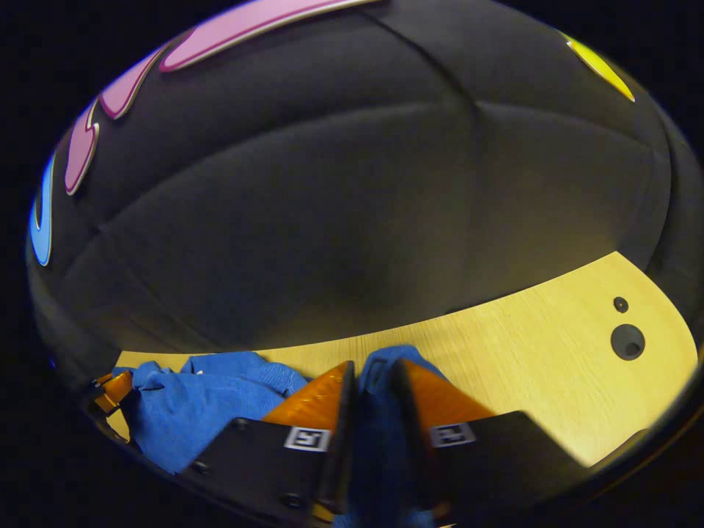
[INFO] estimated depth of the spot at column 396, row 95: 9.3 centimeters.
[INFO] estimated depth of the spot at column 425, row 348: 20.4 centimeters.
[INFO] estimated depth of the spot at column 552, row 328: 16.2 centimeters.
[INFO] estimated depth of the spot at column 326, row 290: 19.1 centimeters.
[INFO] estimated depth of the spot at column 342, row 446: 5.9 centimeters.
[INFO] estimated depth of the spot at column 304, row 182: 12.8 centimeters.
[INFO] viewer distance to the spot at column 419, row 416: 7.7 centimeters.
